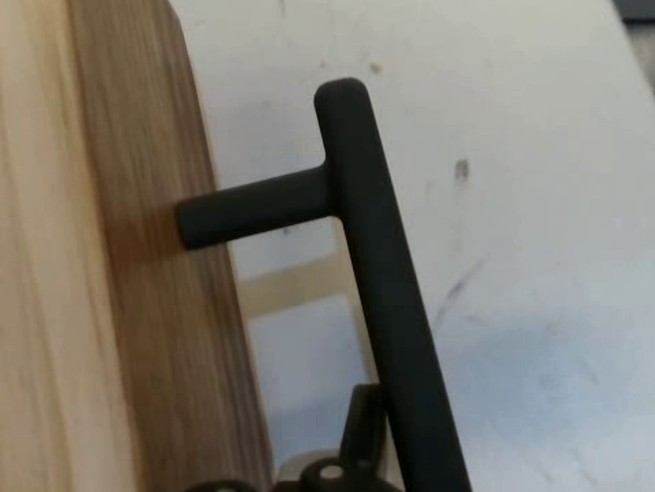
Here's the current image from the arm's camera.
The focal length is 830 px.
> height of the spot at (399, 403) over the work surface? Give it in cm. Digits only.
8.5
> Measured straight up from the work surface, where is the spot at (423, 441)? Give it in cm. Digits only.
8.5
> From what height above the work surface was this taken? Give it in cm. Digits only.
25.8
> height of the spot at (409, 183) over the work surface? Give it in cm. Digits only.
0.0
